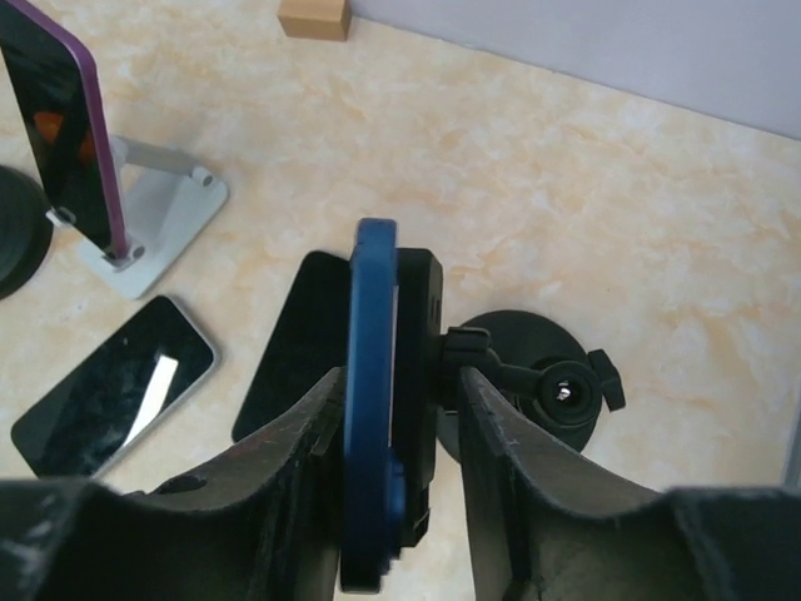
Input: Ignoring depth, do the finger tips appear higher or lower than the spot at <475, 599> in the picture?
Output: Higher
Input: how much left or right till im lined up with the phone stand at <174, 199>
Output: Left by 17.8cm
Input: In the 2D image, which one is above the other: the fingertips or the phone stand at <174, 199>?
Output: The phone stand at <174, 199>
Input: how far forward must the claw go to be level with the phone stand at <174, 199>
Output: About 23.9cm
